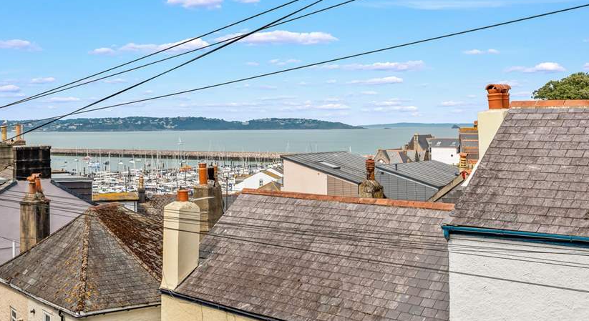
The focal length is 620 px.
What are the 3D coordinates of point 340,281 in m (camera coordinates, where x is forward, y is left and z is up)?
(14.80, -1.05, -2.81)

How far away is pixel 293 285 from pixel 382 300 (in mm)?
2398

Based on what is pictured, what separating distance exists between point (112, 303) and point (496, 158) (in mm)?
11028

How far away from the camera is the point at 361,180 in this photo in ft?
133

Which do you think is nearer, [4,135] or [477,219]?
[477,219]

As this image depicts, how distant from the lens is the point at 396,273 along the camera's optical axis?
46.9 ft

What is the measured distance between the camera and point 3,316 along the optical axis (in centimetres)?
2141

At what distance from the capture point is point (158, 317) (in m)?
18.2

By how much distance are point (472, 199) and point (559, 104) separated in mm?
2994

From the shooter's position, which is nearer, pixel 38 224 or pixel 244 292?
pixel 244 292

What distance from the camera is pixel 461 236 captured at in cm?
1193

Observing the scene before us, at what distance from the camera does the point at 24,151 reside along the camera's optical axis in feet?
96.5

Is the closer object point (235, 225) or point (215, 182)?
point (235, 225)

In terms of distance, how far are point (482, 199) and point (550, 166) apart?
56.7 inches

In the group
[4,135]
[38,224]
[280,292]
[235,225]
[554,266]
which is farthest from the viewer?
[4,135]

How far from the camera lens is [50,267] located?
19684mm

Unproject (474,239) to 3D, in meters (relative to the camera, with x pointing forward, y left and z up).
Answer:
(11.84, -3.28, -1.45)

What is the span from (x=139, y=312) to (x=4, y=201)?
15116 millimetres

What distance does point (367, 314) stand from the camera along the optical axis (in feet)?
44.9

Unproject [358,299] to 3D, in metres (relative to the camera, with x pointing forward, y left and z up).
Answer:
(14.14, -1.41, -3.08)

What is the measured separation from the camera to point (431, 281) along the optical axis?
1374 centimetres

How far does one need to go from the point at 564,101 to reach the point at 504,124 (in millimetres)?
1230

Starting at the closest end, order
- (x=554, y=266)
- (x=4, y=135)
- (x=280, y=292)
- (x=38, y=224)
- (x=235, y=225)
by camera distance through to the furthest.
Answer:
(x=554, y=266), (x=280, y=292), (x=235, y=225), (x=38, y=224), (x=4, y=135)
